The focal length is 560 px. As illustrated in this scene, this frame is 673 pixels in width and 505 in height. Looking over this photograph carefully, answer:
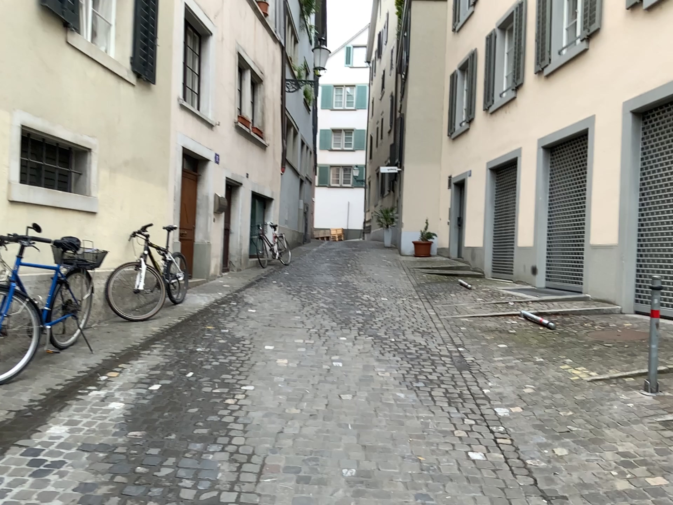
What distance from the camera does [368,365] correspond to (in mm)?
4891

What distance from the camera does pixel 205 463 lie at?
2.93 meters

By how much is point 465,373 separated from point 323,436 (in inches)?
71.2

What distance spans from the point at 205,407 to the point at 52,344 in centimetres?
201

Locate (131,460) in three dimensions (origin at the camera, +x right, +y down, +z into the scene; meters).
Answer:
(-1.04, 1.08, 2.92)

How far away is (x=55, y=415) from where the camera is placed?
346 centimetres

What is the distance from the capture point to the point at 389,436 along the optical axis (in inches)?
133

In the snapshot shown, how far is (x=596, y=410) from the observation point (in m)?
3.79

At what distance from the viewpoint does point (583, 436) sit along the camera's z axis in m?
3.40

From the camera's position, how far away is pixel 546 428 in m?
3.53

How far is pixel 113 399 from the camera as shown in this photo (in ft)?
12.4

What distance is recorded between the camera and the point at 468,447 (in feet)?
10.7

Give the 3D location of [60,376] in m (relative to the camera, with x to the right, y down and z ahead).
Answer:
(-2.02, 0.92, 4.18)

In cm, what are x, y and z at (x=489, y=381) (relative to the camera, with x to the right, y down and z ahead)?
(126, 103, 448)
